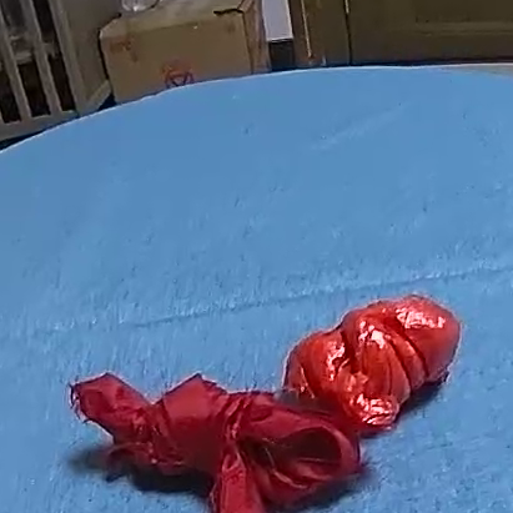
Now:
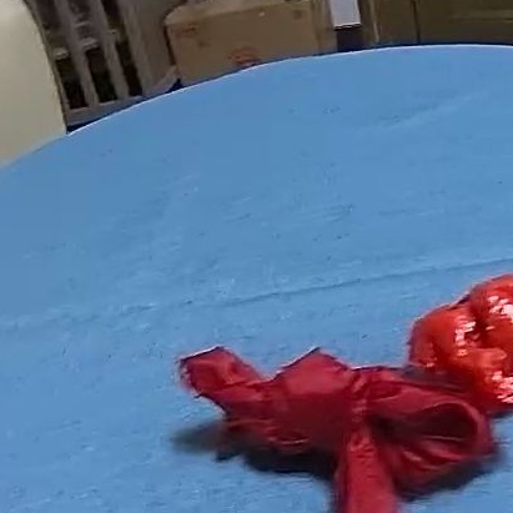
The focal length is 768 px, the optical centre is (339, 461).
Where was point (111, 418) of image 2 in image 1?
[13, 440]
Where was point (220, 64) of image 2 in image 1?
[152, 78]
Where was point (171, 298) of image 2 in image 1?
[74, 323]
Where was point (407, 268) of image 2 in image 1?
[296, 293]
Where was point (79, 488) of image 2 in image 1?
out of view
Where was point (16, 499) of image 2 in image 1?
out of view
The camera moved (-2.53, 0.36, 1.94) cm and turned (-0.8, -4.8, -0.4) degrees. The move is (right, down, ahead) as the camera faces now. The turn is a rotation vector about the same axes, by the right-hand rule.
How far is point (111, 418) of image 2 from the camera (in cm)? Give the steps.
Match in image 1: (13, 440)
Lens distortion: too large to triangulate
Depth ~ 36.8 cm
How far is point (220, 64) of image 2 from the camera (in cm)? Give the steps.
Match in image 1: (152, 78)
Lens distortion: too large to triangulate
Depth ~ 206.2 cm
